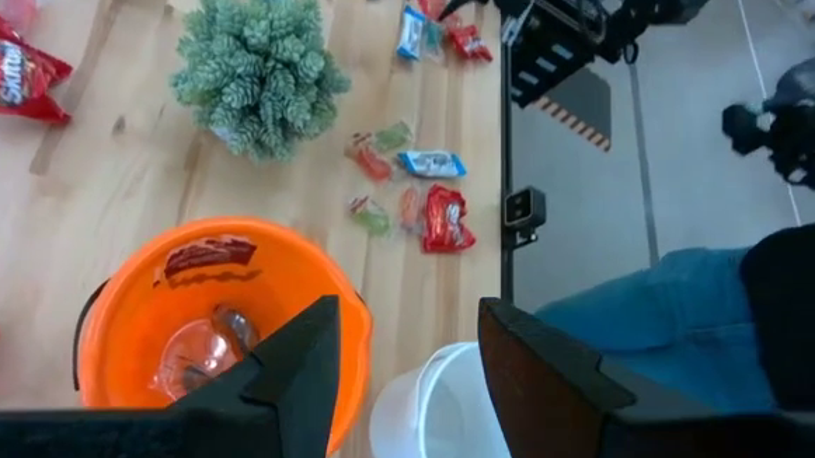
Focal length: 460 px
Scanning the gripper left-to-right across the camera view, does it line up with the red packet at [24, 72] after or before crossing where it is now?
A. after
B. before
B
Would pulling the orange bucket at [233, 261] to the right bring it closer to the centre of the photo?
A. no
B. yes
B
